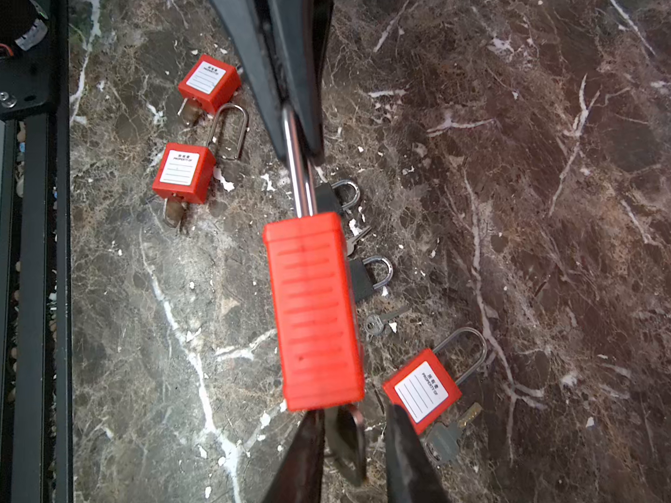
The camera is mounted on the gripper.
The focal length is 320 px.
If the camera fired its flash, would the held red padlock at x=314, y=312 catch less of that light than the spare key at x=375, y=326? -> No
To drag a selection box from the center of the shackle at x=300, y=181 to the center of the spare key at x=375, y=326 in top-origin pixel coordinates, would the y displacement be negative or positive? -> Positive
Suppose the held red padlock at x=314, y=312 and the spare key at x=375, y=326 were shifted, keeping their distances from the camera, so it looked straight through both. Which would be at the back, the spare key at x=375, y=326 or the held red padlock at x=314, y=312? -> The spare key
